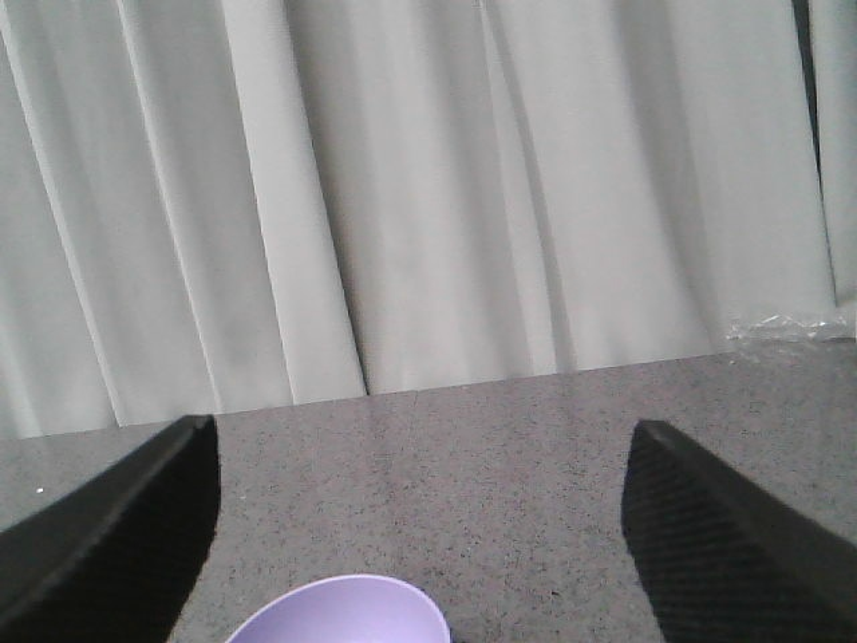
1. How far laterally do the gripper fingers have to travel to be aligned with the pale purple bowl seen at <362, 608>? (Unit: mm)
38mm left, approximately.
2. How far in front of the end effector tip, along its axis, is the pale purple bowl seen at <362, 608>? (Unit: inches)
The pale purple bowl seen at <362, 608>: 8.5in.
